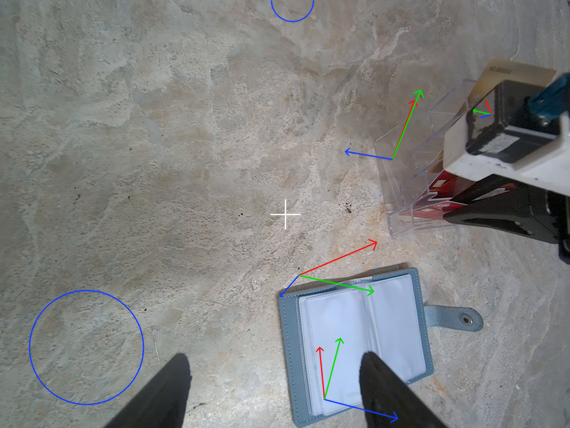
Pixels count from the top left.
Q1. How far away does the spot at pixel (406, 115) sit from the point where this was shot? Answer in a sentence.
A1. The z-distance from the camera to the spot at pixel (406, 115) is 31.3 centimetres.

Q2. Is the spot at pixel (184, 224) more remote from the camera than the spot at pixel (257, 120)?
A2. Nope.

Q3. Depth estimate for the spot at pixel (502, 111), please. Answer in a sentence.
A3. Seen from the camera, the spot at pixel (502, 111) lies at a depth of 14.4 centimetres.

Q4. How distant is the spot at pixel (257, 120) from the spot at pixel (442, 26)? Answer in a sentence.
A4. The 3D distance between the spot at pixel (442, 26) and the spot at pixel (257, 120) comes to 33.3 centimetres.

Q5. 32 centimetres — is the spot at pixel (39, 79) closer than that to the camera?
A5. Yep.

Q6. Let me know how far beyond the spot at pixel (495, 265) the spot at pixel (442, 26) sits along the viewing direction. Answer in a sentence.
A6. From the camera, the spot at pixel (442, 26) is more distant than the spot at pixel (495, 265) by 5.1 centimetres.

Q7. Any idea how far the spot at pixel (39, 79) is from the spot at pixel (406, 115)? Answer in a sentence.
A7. The Euclidean distance from the spot at pixel (39, 79) to the spot at pixel (406, 115) measures 36.6 centimetres.

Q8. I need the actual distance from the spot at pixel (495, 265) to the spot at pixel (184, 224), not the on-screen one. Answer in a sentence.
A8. The straight-line distance between the spot at pixel (495, 265) and the spot at pixel (184, 224) is 38.5 centimetres.

